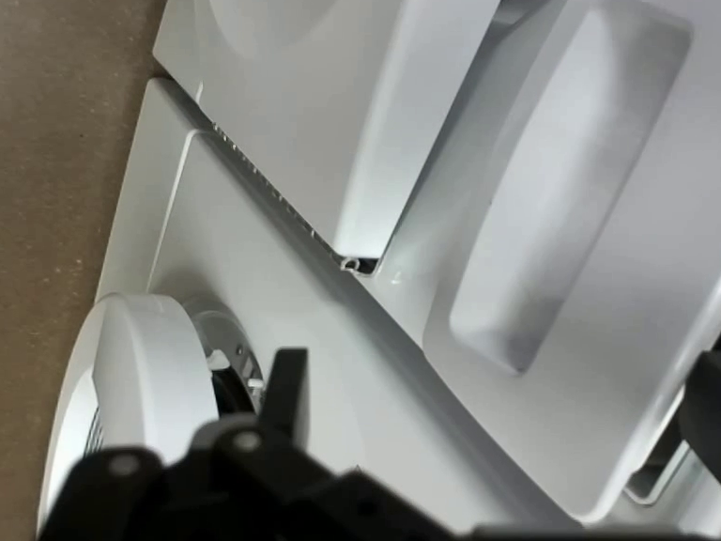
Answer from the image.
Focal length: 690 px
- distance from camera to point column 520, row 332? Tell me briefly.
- 227mm, roughly.
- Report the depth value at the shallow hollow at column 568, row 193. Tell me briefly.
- Roughly 219mm.
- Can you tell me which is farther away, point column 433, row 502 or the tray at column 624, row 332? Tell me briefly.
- Looks like point column 433, row 502.
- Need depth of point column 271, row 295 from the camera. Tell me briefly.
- Depth: 404mm.
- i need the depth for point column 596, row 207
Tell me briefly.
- Point column 596, row 207 sits about 210mm away.
